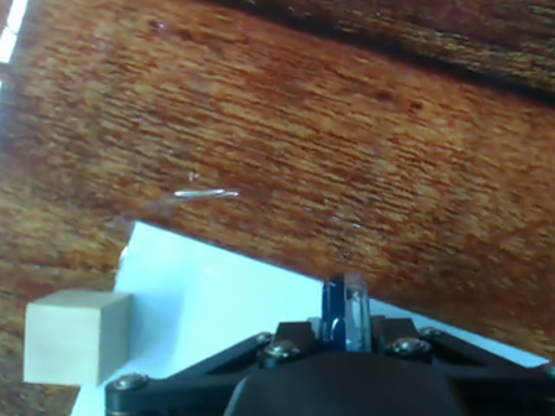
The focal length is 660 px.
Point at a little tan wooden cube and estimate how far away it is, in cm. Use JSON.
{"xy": [78, 321], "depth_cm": 25.2}
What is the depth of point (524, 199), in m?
0.273
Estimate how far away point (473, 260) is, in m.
0.274
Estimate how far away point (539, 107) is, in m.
0.274
